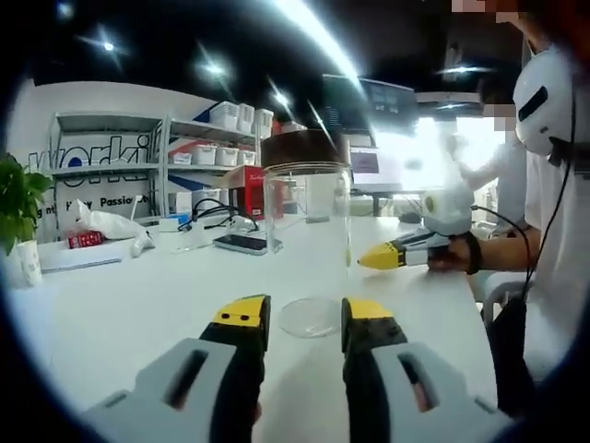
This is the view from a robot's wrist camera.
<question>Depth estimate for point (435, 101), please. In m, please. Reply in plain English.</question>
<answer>Looks like 2.75 meters.</answer>
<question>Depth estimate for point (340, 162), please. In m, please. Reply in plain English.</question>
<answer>Looks like 0.15 meters.</answer>
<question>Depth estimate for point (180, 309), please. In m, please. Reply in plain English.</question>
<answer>Looks like 0.18 meters.</answer>
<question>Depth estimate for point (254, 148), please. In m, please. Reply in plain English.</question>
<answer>Looks like 2.66 meters.</answer>
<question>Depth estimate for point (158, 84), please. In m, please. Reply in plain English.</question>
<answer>Looks like 1.74 meters.</answer>
